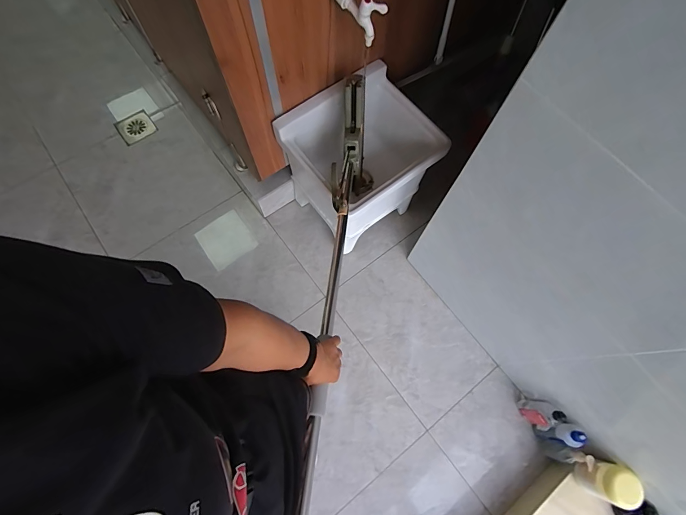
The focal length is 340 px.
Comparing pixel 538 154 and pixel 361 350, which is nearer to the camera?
pixel 538 154

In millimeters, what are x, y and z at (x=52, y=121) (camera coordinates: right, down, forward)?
(-1423, -665, 1670)

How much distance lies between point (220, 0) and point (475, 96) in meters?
1.076

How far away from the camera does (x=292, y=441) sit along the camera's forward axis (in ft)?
1.454

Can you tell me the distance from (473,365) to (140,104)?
1917mm

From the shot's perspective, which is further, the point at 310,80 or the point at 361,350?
the point at 361,350

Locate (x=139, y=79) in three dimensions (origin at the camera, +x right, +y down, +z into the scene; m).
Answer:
(-0.999, -0.871, 1.675)

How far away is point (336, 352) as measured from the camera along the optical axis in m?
0.619

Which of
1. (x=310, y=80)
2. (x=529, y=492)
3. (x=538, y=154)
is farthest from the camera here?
(x=529, y=492)

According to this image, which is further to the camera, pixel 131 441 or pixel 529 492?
pixel 529 492

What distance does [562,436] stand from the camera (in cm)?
106.1

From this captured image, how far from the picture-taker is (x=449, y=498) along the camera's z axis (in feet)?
3.705

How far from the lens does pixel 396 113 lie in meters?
1.230

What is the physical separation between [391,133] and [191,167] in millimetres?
894

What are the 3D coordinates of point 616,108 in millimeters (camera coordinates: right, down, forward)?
(418, -228, 522)

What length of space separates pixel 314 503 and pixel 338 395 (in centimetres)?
34.3

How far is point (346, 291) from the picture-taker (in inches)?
53.02

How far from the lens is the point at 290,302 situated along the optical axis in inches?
53.15

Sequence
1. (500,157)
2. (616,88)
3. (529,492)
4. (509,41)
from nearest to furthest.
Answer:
(616,88)
(500,157)
(529,492)
(509,41)

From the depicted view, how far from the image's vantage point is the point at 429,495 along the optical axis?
1137 mm

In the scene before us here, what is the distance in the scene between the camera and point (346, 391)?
1247 millimetres

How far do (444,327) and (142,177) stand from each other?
56.13 inches

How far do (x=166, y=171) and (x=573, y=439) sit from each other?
181.1cm
